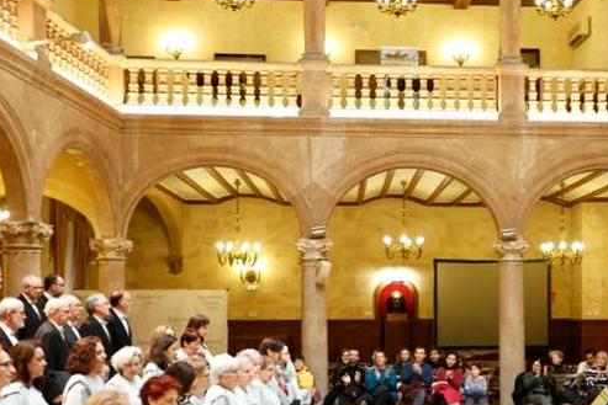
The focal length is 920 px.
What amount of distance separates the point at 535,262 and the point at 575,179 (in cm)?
418

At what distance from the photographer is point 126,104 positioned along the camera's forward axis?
1558cm

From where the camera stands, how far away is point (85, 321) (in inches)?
374

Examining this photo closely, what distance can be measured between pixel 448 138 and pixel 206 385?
9.04 m

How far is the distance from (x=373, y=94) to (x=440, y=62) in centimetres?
336

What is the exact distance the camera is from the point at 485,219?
2169cm

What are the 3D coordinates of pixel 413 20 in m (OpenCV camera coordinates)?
(2.43, -3.95, 20.41)

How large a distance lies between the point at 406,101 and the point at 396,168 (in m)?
1.09

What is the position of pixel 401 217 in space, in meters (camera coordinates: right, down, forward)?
(2.32, 0.35, 21.83)

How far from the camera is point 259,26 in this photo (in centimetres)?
2062

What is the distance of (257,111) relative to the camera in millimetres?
15435

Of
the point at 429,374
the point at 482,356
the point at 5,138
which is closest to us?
the point at 5,138

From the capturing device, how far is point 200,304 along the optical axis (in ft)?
63.0

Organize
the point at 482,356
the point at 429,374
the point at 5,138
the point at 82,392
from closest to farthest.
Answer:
the point at 82,392
the point at 5,138
the point at 429,374
the point at 482,356

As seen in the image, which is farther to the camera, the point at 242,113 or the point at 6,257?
the point at 242,113

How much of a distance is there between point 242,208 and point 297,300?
2.48m

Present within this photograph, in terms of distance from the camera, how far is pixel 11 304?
7631mm

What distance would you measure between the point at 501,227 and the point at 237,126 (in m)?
4.57

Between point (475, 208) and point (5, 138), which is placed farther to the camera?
point (475, 208)

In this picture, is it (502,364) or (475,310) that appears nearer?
(502,364)

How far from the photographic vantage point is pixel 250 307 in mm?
21638

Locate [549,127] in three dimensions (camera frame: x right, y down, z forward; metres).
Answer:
(4.03, -1.25, 14.92)

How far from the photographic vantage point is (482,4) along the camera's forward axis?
20444 mm
